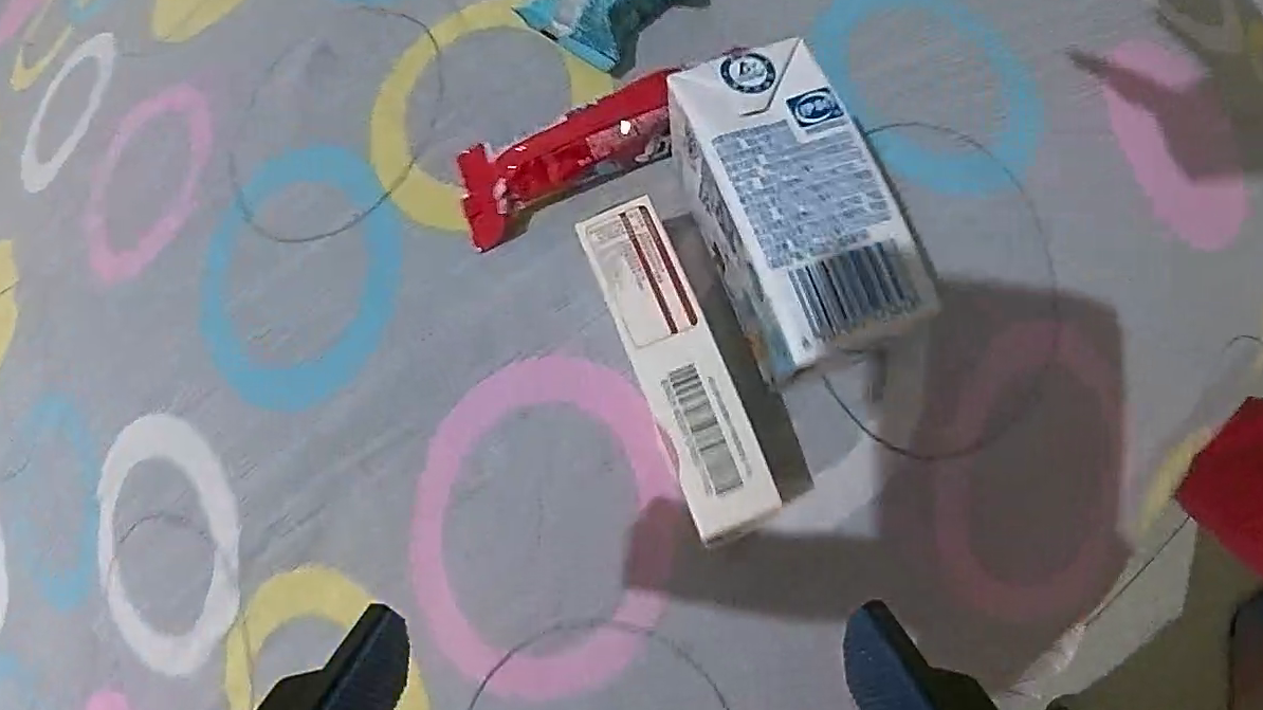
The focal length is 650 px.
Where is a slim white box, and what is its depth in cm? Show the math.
Pixel: (732, 492)
Edge pixels: (615, 208), (745, 530)
Size in the image = √((745 - 615)² + (530 - 208)²) = 347 px
Physical size ≈ 9.9 cm
Depth = focal length · physical size / size in the image = 650 · 9.9 / 347 = 18.5 cm
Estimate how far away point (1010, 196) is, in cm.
20.0
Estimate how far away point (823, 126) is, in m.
0.143
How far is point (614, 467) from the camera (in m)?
0.209
